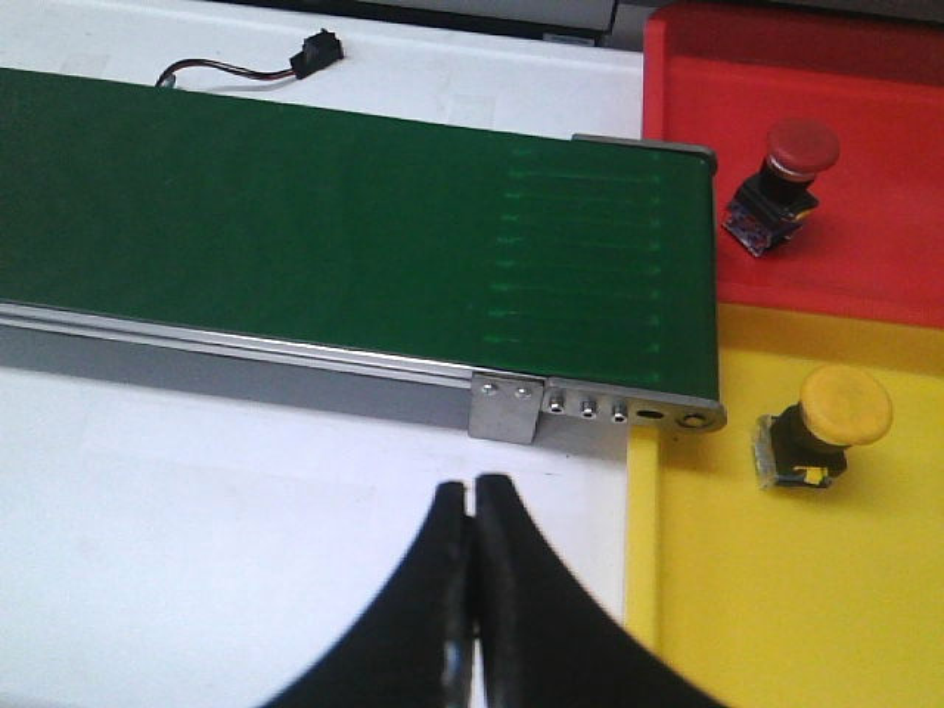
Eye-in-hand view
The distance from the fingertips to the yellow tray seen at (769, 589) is 274 millimeters.
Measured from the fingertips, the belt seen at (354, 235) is 267 millimeters away.
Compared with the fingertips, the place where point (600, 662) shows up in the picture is lower.
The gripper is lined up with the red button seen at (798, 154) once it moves 173 millimeters to the right and 27 millimeters up.
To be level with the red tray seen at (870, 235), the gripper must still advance 344 millimeters.
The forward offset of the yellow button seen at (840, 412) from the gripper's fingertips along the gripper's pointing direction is 177 millimeters.
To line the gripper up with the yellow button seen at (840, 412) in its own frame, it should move 156 millimeters to the right and 67 millimeters down.
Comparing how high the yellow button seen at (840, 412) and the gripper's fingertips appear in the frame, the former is higher.
